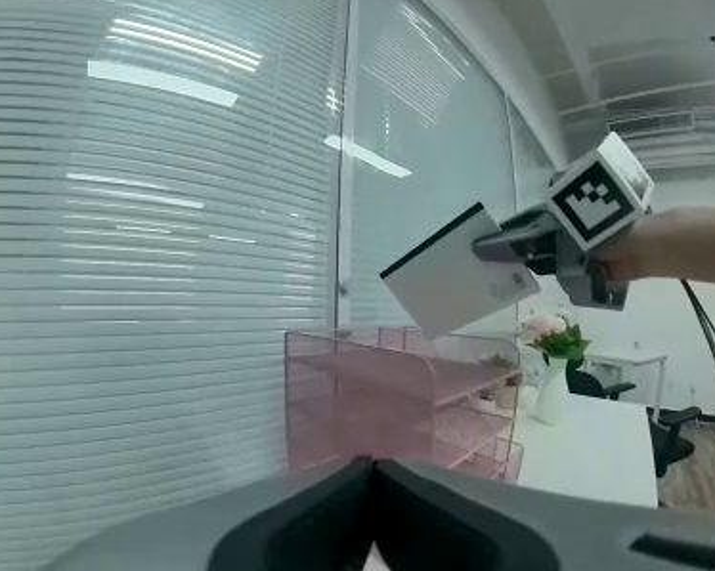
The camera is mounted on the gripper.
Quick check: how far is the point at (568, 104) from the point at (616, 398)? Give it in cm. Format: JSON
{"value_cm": 322.5}

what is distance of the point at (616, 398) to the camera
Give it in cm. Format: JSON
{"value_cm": 134.0}

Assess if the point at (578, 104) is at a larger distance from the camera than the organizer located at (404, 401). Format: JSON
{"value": true}

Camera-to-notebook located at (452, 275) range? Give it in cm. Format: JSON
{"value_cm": 35.3}

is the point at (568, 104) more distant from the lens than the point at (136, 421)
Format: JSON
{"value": true}

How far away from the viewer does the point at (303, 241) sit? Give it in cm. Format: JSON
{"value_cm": 58.3}

